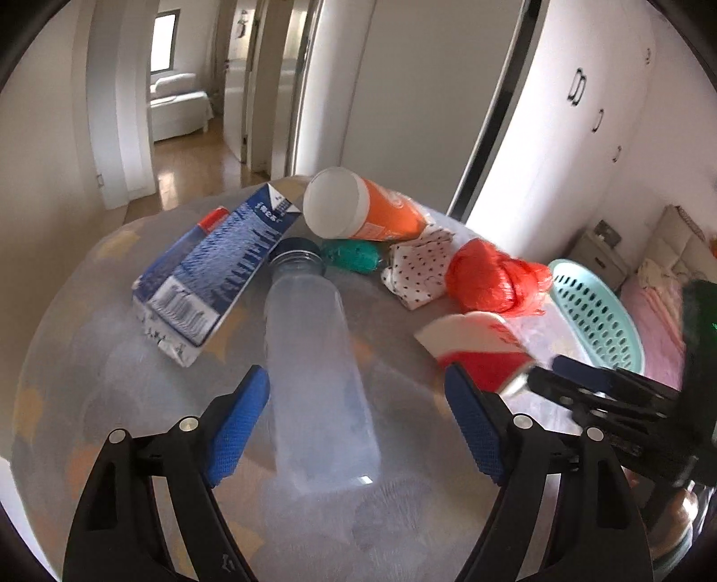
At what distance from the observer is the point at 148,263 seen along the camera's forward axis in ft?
0.616

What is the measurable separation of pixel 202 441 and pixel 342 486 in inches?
2.54

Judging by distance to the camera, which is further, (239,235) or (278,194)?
(278,194)

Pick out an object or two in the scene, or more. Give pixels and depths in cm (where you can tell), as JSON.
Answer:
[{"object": "white sofa", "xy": [179, 104], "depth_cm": 213.6}, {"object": "table", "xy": [90, 358]}, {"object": "window", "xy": [161, 43]}]

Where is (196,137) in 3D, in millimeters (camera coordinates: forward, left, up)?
(2518, 1988, 1943)

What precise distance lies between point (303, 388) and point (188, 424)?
57 millimetres

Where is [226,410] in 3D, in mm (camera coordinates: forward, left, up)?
(79, 44, -38)

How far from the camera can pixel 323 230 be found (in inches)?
7.21

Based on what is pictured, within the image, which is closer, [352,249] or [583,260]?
[352,249]

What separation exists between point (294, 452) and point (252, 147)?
7.486 ft

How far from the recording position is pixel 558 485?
135mm

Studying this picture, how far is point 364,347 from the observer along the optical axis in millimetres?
192

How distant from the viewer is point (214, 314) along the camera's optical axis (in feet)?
0.404

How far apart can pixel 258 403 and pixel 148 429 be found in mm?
96

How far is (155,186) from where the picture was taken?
5.223 feet

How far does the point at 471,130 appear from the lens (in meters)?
0.505

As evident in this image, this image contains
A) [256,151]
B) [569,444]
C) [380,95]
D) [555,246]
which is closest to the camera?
[569,444]

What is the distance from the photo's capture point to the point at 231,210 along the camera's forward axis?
252mm
